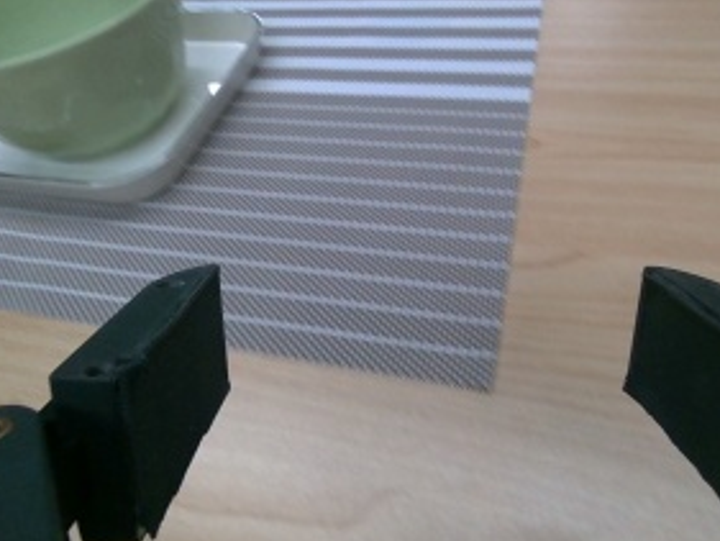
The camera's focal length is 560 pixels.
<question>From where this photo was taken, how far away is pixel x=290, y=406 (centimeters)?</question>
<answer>Estimated at 18.5 cm.</answer>
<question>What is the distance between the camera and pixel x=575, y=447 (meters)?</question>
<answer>About 0.162 m from the camera.</answer>
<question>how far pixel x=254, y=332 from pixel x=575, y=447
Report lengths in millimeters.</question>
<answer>About 114 mm apart.</answer>
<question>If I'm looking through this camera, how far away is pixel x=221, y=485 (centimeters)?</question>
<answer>Somewhere near 17.3 cm.</answer>
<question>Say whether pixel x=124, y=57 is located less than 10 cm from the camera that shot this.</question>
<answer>nope</answer>
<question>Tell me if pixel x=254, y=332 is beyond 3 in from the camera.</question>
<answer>yep</answer>
